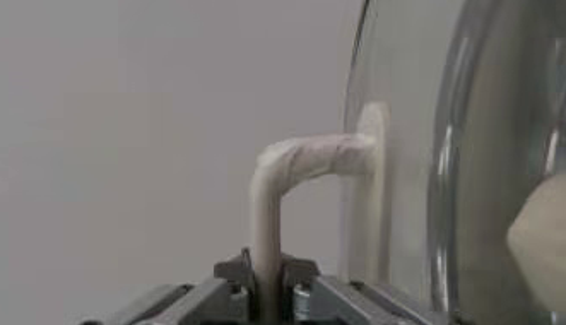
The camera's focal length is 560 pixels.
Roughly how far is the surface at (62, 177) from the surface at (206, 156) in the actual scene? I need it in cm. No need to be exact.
13
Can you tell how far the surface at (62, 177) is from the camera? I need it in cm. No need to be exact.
48
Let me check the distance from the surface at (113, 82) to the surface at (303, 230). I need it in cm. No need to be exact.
22
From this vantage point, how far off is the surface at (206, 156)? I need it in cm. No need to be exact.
48
